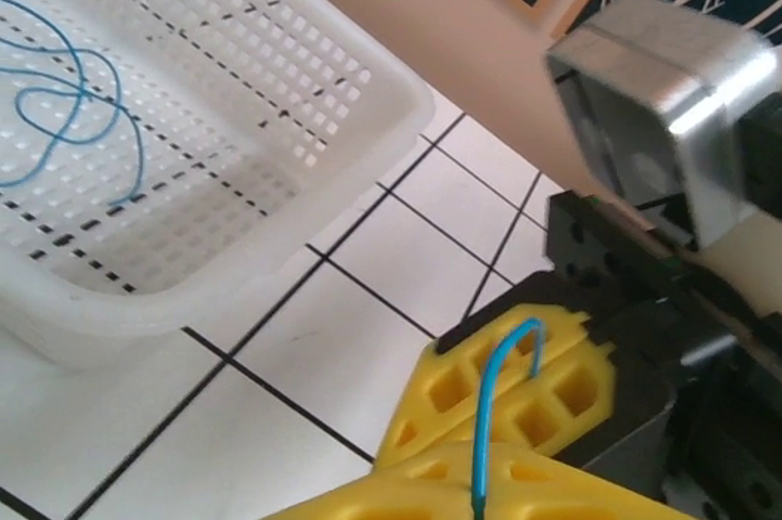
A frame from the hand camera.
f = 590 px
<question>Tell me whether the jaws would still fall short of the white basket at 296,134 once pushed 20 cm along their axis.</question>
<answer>Yes.</answer>
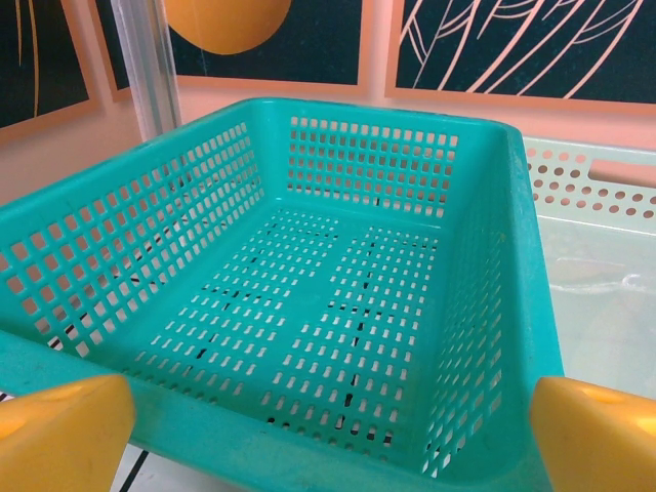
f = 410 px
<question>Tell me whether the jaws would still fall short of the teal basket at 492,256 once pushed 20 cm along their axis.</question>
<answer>No.</answer>
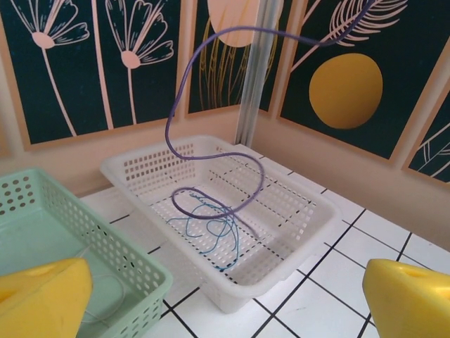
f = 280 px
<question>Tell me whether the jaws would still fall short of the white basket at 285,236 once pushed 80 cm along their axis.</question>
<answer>No.</answer>
